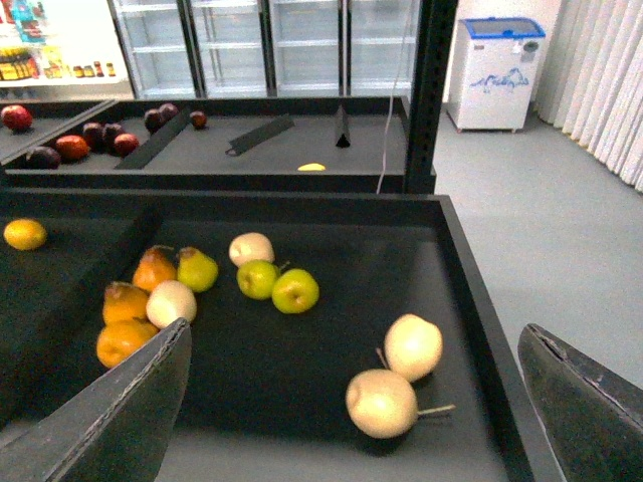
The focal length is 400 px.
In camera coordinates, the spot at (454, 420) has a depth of 0.512 m.
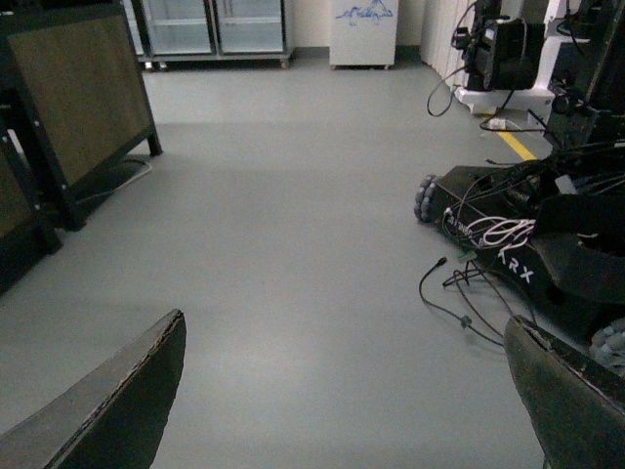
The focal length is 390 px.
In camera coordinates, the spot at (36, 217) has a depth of 1.114 m.
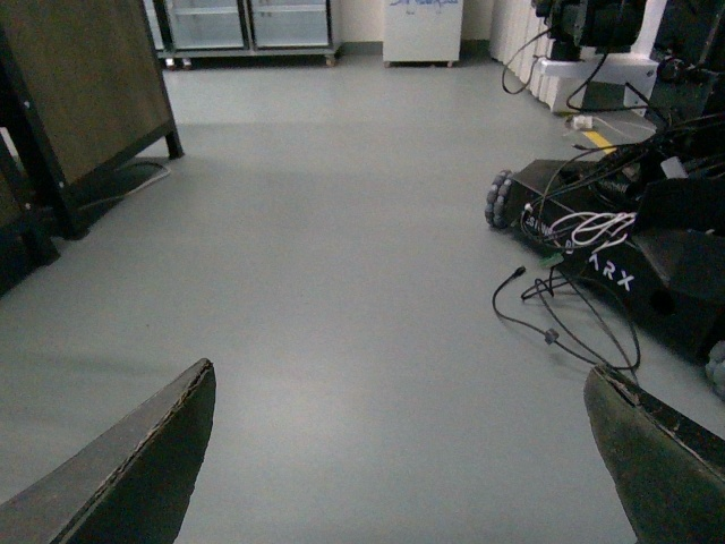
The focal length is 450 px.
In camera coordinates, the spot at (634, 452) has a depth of 0.083 m.
